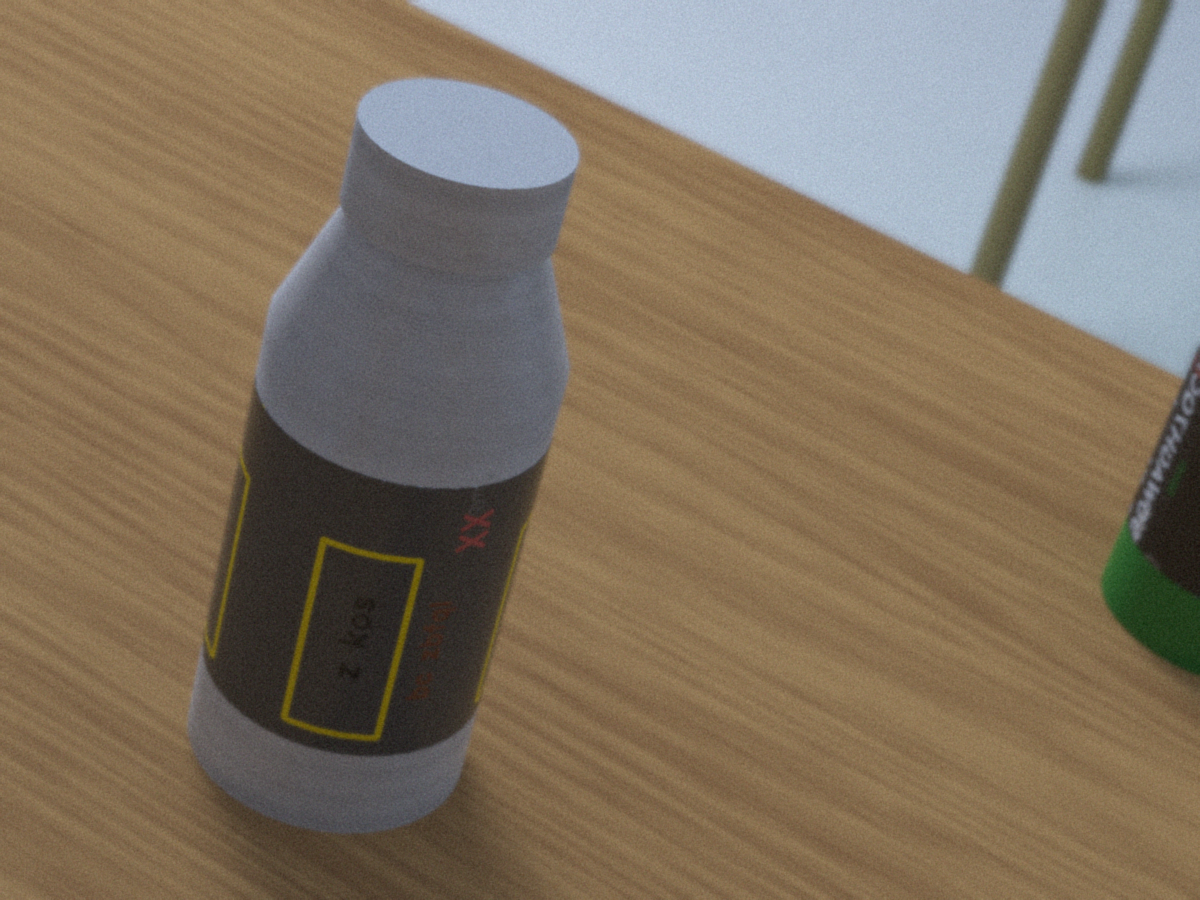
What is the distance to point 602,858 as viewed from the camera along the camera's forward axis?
39.4cm

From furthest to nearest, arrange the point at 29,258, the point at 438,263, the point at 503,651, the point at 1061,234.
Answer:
the point at 1061,234
the point at 29,258
the point at 503,651
the point at 438,263

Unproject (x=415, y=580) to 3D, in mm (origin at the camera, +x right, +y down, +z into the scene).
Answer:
(-25, 18, 361)

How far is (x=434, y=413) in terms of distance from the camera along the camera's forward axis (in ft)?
1.136

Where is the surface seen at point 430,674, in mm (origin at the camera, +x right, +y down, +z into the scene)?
(-24, 32, 373)

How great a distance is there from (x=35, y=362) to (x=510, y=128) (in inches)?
5.94

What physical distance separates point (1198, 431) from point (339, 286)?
181 mm

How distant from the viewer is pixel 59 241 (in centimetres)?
50.6

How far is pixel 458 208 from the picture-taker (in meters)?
0.336

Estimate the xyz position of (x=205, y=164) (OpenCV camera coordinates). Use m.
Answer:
(-0.082, -0.060, 0.546)

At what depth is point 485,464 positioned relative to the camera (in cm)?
35.4

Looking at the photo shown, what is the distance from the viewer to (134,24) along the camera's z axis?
1.947 feet

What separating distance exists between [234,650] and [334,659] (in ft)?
0.058

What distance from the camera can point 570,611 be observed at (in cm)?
44.5

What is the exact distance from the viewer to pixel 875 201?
213.6 centimetres

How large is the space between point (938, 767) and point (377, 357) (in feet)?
0.455

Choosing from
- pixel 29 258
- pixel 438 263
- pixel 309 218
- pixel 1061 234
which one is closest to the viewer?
pixel 438 263

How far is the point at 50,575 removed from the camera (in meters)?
0.419

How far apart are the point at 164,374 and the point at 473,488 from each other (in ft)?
0.450

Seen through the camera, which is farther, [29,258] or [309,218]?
[309,218]

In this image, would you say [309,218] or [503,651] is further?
[309,218]

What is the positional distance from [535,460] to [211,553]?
0.092 metres
